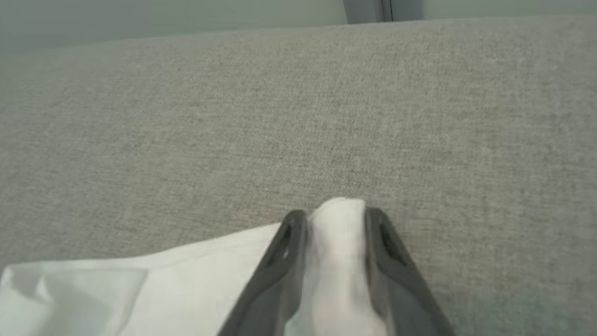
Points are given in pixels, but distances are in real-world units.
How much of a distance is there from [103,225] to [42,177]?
5.1 centimetres

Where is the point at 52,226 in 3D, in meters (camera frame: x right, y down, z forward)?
(-0.098, 0.023, 0.134)

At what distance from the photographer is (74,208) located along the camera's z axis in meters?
0.136

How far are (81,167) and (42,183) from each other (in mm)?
20

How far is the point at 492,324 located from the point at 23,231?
173 millimetres

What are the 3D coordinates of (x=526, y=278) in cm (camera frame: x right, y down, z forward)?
(5.8, 2.8, 7.7)

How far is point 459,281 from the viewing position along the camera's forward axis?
0.082m

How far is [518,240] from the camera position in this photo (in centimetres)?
8.2

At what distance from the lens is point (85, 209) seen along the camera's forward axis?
0.134 metres

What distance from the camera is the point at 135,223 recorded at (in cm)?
12.5

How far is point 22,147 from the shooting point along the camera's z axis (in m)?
0.170

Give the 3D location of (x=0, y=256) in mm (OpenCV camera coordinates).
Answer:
(-121, 36, 135)

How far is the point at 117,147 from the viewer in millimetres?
150

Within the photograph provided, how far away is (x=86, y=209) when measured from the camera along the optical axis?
0.440 ft

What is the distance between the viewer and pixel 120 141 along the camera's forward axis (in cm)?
15.2
